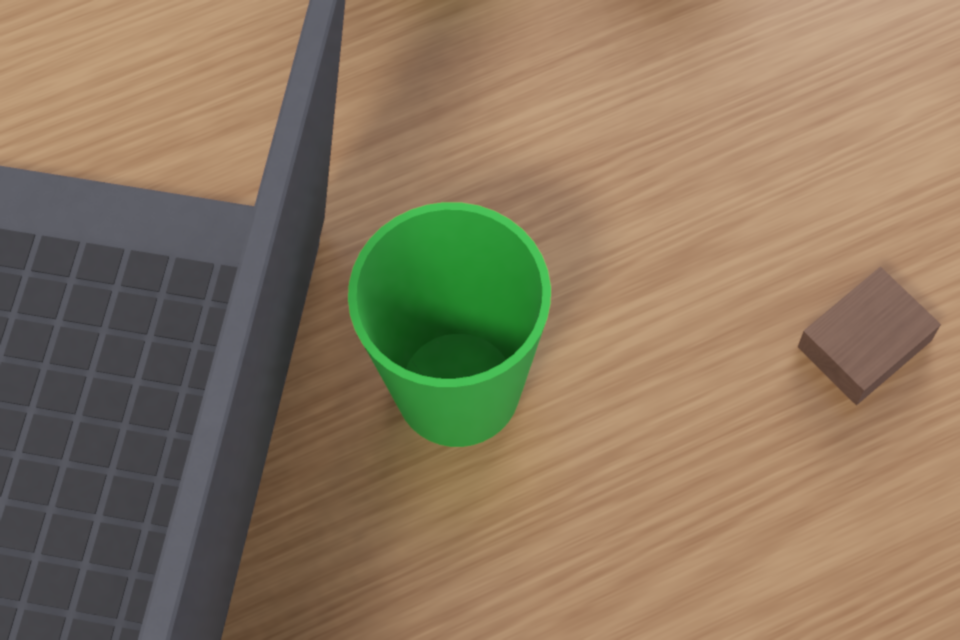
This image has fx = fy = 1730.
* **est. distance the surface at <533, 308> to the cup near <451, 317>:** 6.5 centimetres
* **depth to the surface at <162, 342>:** 69.4 centimetres
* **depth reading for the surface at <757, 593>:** 66.0 centimetres
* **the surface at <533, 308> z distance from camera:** 63.2 centimetres
